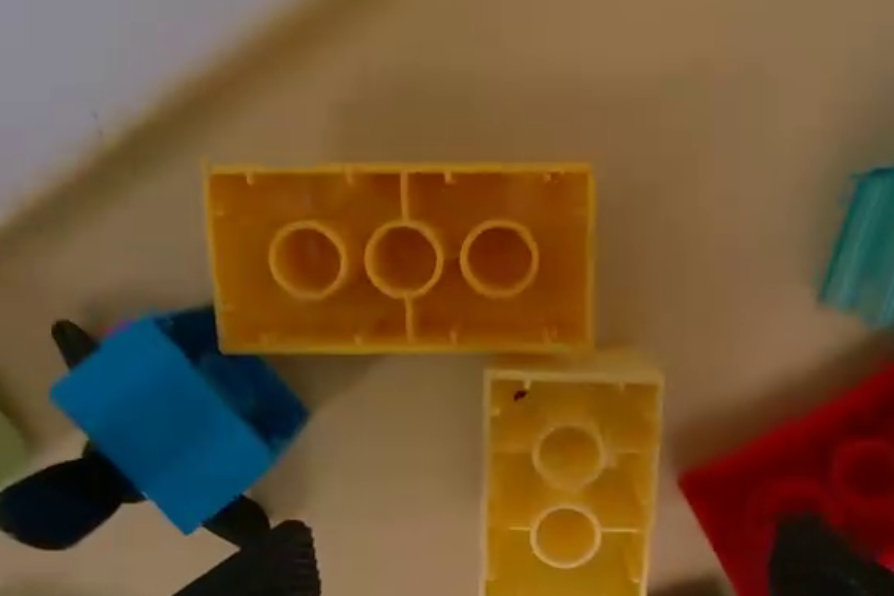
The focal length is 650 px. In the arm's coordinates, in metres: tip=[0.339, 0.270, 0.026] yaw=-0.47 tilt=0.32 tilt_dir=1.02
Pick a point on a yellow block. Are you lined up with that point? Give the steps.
Yellow block: pixel (350, 259)
Going straight down, the gripper lands at: (541, 483)
Error right in the picture ≈ -0.033 m
Error up in the picture ≈ 0.043 m
Picture right, in the arm's axes = (cos(yaw), sin(yaw)) = (cos(-0.47), sin(-0.47)) = (0.892, -0.453)
Picture up, in the arm's axes = (-sin(yaw), cos(yaw)) = (0.453, 0.892)
Move = error right × picture right + error up × picture up = -0.033 × (0.892, -0.453) + 0.043 × (0.453, 0.892) = (-0.010, 0.053) m
Target = tip + move = (0.339, 0.270) + (-0.010, 0.053) = (0.329, 0.323) m
Distance to move = √((-0.010)² + 0.053²) = 0.054 m
Lined up (within 0.02 m)? 0.054 ≥ 0.02, so no
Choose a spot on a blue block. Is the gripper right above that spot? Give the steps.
Blue block: pixel (191, 419)
Going straight down, the gripper lands at: (541, 483)
Error right in the picture ≈ -0.060 m
Error up in the picture ≈ 0.016 m
Picture right, in the arm's axes = (cos(yaw), sin(yaw)) = (cos(-0.47), sin(-0.47)) = (0.892, -0.453)
Picture up, in the arm's axes = (-sin(yaw), cos(yaw)) = (0.453, 0.892)
Move = error right × picture right + error up × picture up = -0.060 × (0.892, -0.453) + 0.016 × (0.453, 0.892) = (-0.046, 0.041) m
Target = tip + move = (0.339, 0.270) + (-0.046, 0.041) = (0.293, 0.311) m
Distance to move = √((-0.046)² + 0.041²) = 0.062 m
Lined up (within 0.02 m)? 0.062 ≥ 0.02, so no
